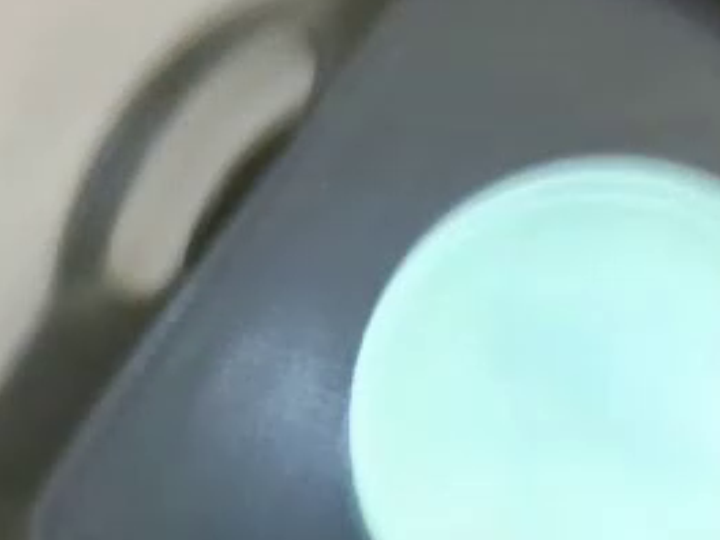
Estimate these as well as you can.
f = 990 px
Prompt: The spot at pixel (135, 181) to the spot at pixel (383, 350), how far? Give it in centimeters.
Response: 9.0 cm

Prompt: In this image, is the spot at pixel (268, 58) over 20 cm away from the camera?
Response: yes

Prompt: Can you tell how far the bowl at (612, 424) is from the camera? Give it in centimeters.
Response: 21.3 cm

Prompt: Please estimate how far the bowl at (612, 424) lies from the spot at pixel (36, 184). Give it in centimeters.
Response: 17.1 cm

